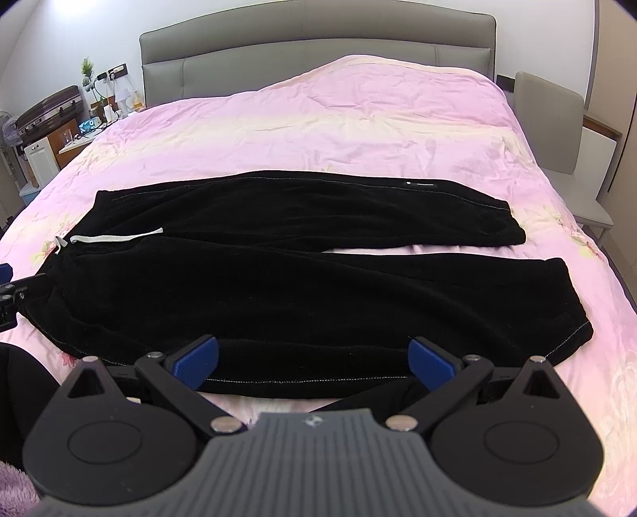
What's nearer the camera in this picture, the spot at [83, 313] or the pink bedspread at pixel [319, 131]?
the spot at [83, 313]

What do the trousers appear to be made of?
Soft fabric

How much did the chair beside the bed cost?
The photo cannot show that.

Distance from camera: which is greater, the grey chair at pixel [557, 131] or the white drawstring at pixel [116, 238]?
the grey chair

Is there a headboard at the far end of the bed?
Yes, there is.

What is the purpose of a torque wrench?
A torque wrench is used to tighten a fastener to a specified torque.

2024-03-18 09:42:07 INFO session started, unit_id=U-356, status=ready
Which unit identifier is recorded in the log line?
The recorded unit identifier is U-356.

